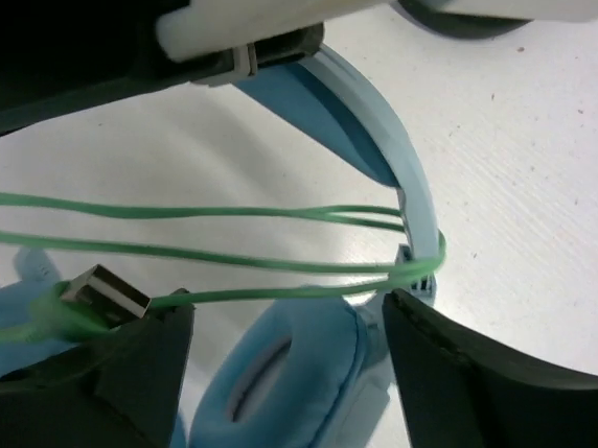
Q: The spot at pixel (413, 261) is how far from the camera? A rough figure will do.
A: Approx. 14 centimeters
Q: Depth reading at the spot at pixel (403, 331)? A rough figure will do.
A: Approx. 13 centimeters
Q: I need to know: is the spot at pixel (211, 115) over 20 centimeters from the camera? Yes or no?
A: Yes
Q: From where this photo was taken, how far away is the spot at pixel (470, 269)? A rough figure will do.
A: Approx. 32 centimeters
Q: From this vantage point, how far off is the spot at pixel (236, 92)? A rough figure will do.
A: Approx. 33 centimeters
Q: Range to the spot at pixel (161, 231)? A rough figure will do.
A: Approx. 32 centimeters
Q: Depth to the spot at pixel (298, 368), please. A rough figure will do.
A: Approx. 15 centimeters
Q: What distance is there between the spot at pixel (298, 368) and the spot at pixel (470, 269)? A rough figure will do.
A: Approx. 22 centimeters
